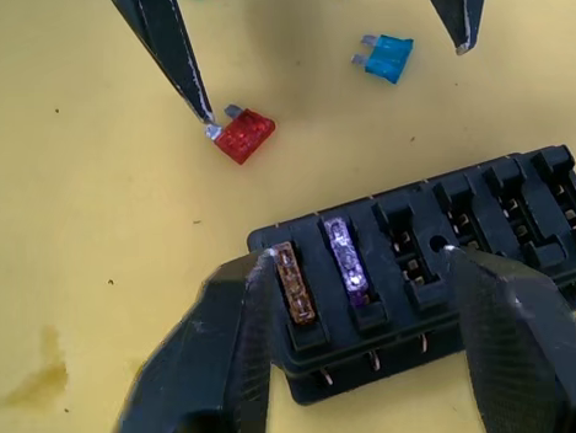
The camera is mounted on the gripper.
- Estimate the camera's range to the spot at pixel x=276, y=252.
- 0.124 m.
- Determine whether the amber fuse at x=294, y=282 is positioned farther from the camera than the teal fuse at x=386, y=55. Yes or no?
- No.
- Based on this photo, what's the distance between the teal fuse at x=386, y=55 and the red fuse at x=245, y=135?
- 0.061 m.
- Please tell me the depth of the purple fuse at x=346, y=262 as seen from the camera.
- 0.122 m.
- From this vantage point, how far off is the red fuse at x=245, y=135?
- 0.163 m.
